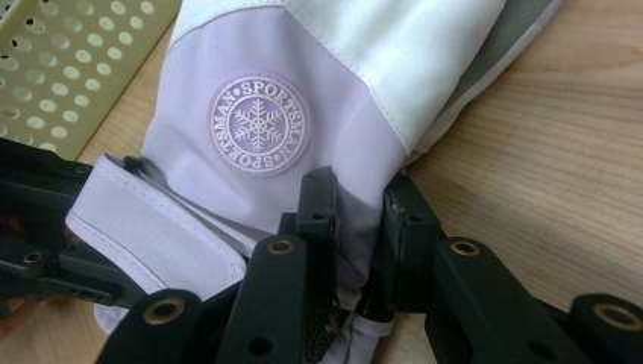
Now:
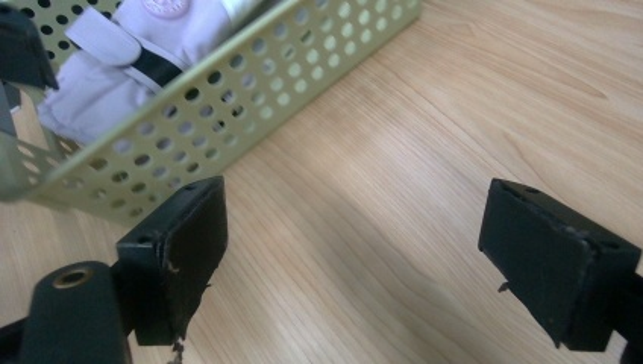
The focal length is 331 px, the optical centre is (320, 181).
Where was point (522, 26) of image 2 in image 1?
out of view
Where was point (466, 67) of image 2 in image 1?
out of view
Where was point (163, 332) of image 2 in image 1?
on the gripper
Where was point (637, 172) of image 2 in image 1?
out of view
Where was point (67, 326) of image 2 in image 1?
on the gripper
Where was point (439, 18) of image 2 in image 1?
out of view
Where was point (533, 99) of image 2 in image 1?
out of view
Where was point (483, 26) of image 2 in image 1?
out of view
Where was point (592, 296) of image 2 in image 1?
on the gripper
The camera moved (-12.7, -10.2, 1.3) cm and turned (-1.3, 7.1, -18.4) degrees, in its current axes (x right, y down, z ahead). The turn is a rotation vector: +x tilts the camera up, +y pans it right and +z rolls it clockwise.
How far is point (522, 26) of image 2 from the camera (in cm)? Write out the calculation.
Match in image 1: out of view, so can't triangulate
Depth by eye ≈ 23.4 cm
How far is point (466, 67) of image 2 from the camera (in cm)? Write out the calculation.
Match in image 1: out of view, so can't triangulate
Depth by eye ≈ 22.9 cm
